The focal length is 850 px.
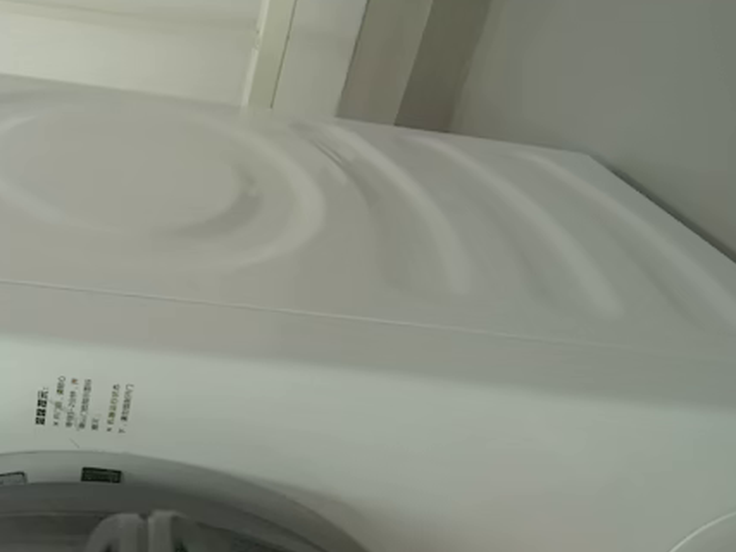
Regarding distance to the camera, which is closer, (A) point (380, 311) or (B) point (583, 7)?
(A) point (380, 311)

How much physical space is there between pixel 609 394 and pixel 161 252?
0.256m

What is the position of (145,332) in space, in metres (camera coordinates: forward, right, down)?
(0.420, -0.109, 0.025)

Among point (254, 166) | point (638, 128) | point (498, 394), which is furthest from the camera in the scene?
point (638, 128)

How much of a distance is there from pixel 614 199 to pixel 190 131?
35.6cm

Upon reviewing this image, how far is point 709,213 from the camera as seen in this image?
79.7cm

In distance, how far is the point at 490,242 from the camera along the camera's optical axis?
64.1 cm

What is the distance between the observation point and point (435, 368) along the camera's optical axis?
1.501 feet

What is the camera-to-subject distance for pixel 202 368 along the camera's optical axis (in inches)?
16.45

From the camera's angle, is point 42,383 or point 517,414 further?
point 517,414

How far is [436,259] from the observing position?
589 mm

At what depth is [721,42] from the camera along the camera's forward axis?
82.7 cm

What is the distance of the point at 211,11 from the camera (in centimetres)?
136.2

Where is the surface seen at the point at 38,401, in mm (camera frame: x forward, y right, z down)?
(403, -162, 58)

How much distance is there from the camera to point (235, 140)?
75.6 cm

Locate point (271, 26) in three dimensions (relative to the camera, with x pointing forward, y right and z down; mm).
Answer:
(1348, -150, -359)

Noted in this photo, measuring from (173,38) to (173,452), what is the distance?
1050mm

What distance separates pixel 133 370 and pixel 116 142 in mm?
335

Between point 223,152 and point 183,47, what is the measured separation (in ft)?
2.360

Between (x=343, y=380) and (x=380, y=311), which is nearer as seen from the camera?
(x=343, y=380)

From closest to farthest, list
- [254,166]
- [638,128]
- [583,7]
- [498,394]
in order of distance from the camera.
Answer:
[498,394]
[254,166]
[638,128]
[583,7]

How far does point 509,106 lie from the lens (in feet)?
3.802

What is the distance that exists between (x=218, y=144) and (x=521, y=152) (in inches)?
12.08
